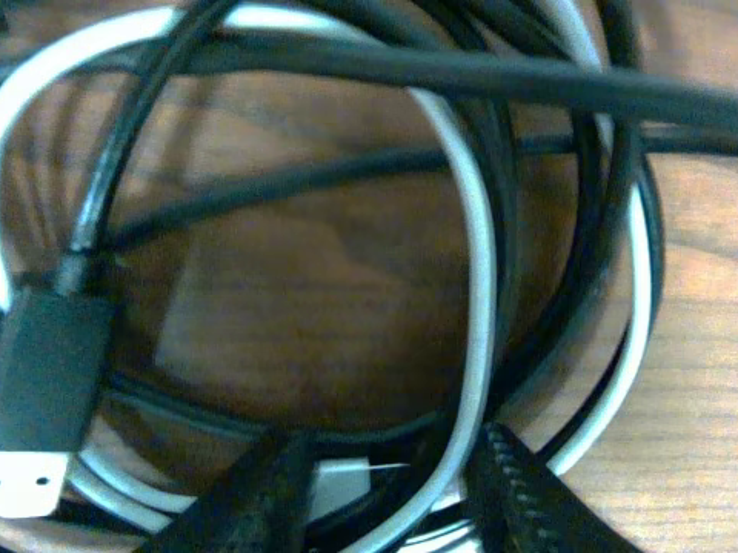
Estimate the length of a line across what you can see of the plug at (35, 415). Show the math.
True span ≈ 3.2 cm
Edge pixels: (15, 516), (61, 295)
Span in pixels = √((61 - 15)² + (516 - 295)²) = 226 px
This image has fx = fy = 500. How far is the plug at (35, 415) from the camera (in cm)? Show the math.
Depth = focal length · true span / span in pixels = 500 · 3.2 / 226 = 7.1 cm
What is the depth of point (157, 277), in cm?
9.4
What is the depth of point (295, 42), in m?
0.07
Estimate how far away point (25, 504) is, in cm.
7.0
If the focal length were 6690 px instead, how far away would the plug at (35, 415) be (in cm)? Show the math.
Depth = focal length · true span / span in pixels = 6690 · 3.2 / 226 = 94.7 cm
